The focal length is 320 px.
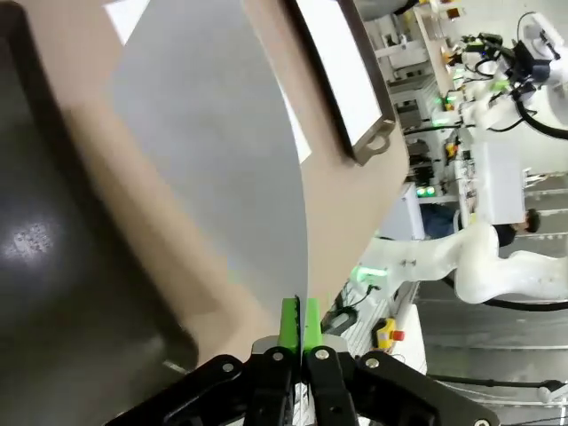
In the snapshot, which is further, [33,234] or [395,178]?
[395,178]

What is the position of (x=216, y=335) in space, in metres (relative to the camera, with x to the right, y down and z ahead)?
(-0.070, 0.132, 0.348)

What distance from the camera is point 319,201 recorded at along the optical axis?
523 millimetres

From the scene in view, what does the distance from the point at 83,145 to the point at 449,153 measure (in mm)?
2644

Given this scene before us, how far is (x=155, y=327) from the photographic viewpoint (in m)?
0.288

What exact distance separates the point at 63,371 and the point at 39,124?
207 millimetres

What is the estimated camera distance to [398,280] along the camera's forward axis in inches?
33.51

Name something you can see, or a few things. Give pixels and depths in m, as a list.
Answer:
- tray (53, 293): 0.212 m

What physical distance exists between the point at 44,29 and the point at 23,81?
0.060 metres

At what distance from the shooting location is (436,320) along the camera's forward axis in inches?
147.18

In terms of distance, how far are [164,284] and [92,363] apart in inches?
4.23

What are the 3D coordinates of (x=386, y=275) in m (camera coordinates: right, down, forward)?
(0.305, 0.155, 0.854)

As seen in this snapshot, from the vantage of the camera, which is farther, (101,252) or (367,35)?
(367,35)

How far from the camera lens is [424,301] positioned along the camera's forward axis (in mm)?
4009

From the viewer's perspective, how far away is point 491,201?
2122 millimetres

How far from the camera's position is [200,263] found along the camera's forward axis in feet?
1.122

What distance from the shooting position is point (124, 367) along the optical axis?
254mm

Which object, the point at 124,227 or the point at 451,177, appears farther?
the point at 451,177
